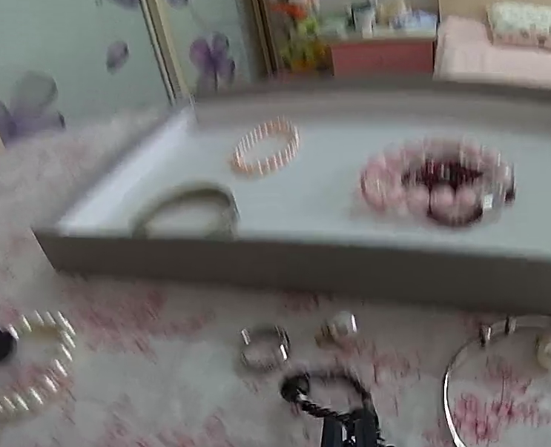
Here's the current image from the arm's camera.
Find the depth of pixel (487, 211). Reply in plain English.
The distance from the camera to pixel (487, 211) comes out to 22 cm.
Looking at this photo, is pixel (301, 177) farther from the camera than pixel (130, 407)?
yep
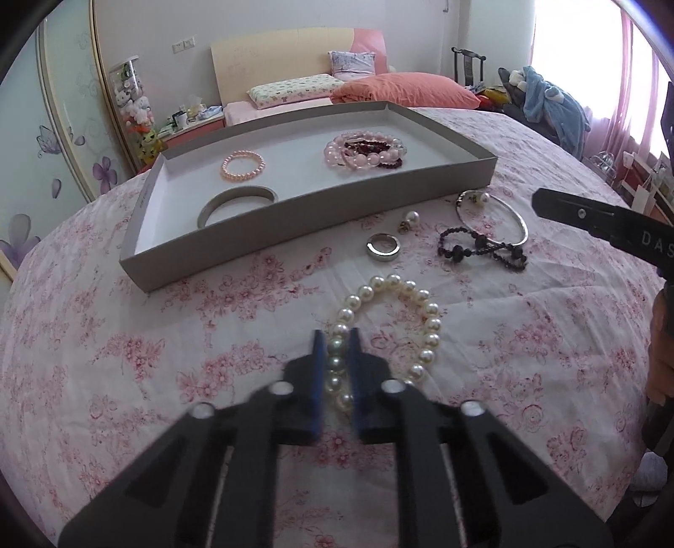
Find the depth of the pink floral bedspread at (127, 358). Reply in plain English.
The distance from the camera to the pink floral bedspread at (127, 358) comes out to 12 cm.
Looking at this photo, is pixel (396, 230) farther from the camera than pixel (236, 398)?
yep
